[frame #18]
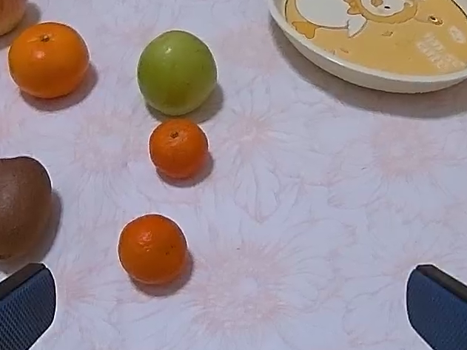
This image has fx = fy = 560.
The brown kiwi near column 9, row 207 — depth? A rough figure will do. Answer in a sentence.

From the look of it, the brown kiwi near column 9, row 207 is 285 mm from the camera.

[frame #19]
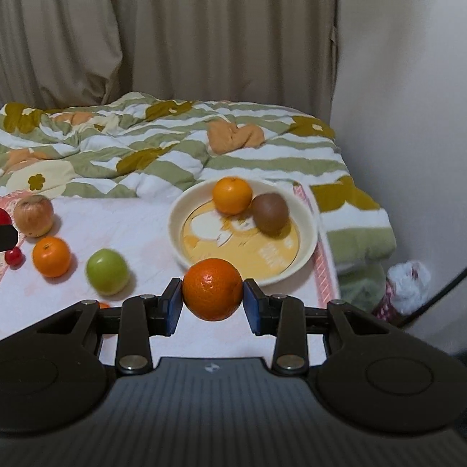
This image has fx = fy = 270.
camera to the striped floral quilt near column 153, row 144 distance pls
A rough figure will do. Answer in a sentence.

Seen from the camera, the striped floral quilt near column 153, row 144 lies at a depth of 931 mm.

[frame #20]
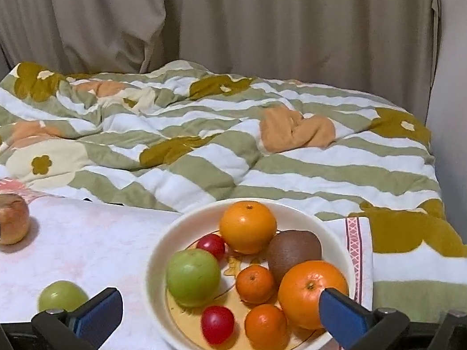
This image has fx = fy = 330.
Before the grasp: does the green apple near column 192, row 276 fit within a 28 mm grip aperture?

No.

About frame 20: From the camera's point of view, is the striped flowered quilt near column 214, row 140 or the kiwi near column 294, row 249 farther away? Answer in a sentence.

Of the kiwi near column 294, row 249 and the striped flowered quilt near column 214, row 140, the one with the larger depth is the striped flowered quilt.

